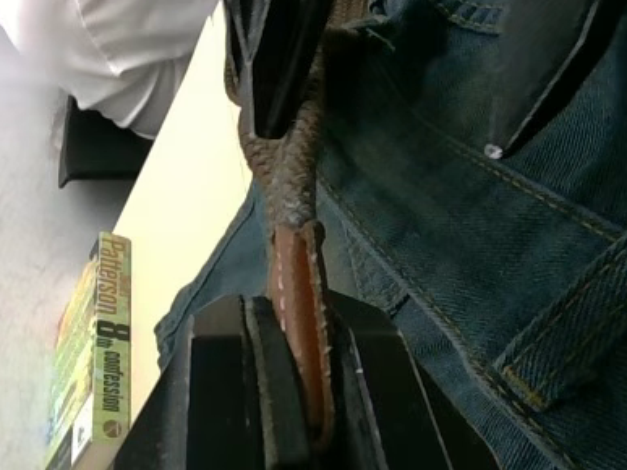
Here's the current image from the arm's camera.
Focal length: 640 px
Is point (x=140, y=115) more in the foreground than point (x=143, y=418)?
No
Is point (x=230, y=269) more distant from the camera than 10 inches?
Yes
Ranking point (x=63, y=347) and point (x=405, y=431) by distance from the camera, which comes out farther?
Point (x=63, y=347)
What's the spatial distance between point (x=230, y=269) and point (x=420, y=36)? Roughly is fine.
Around 8 inches
Tell me whether point (x=420, y=36) is closer to the camera than point (x=460, y=258).
No
